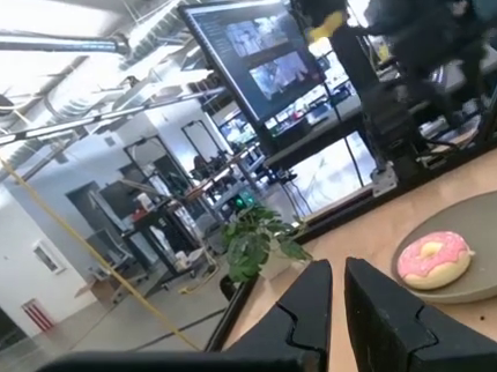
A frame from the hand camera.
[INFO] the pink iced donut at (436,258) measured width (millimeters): 80
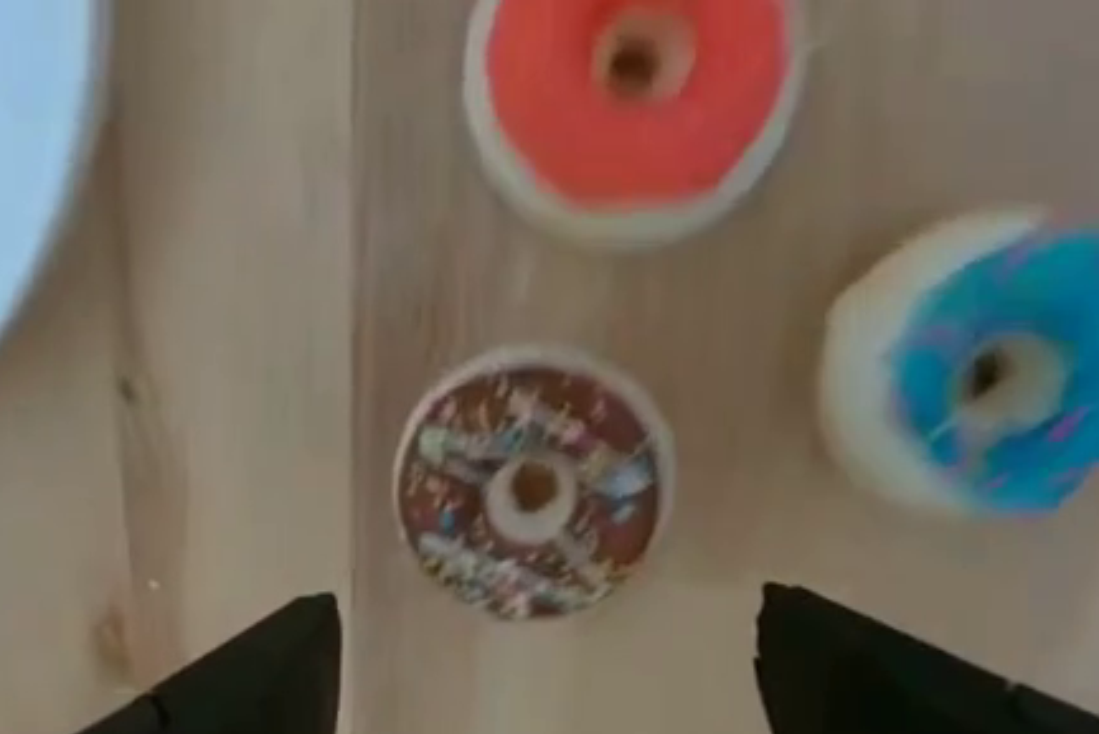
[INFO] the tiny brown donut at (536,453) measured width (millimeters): 52
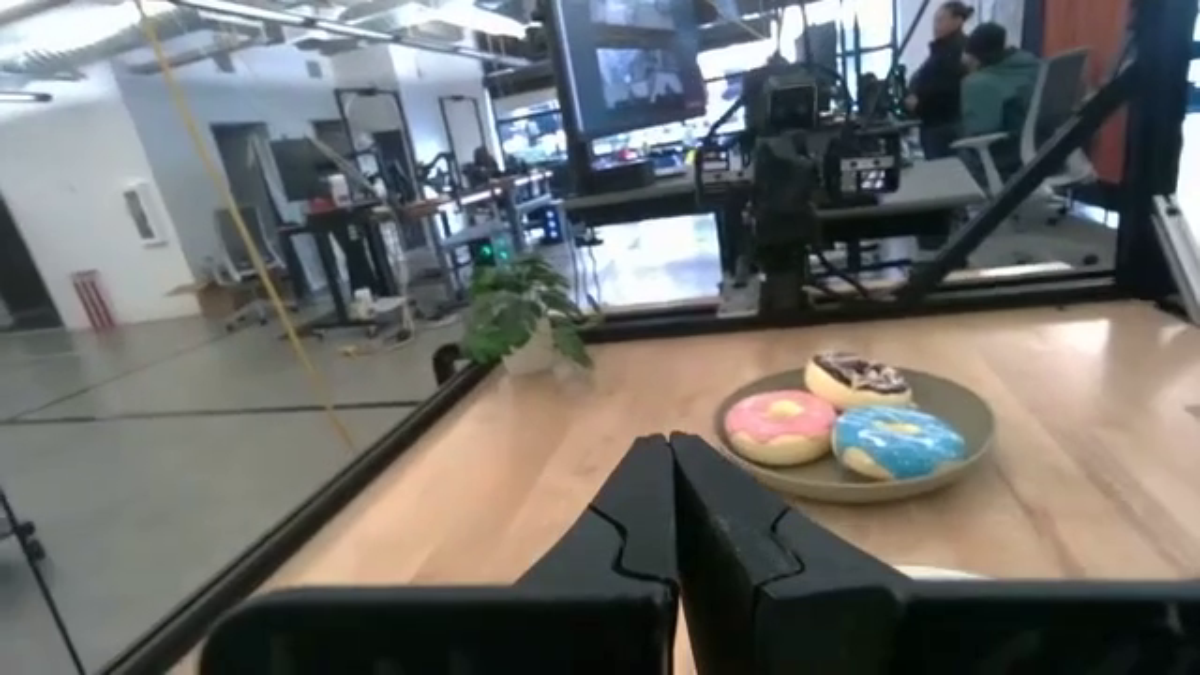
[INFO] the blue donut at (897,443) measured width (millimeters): 81
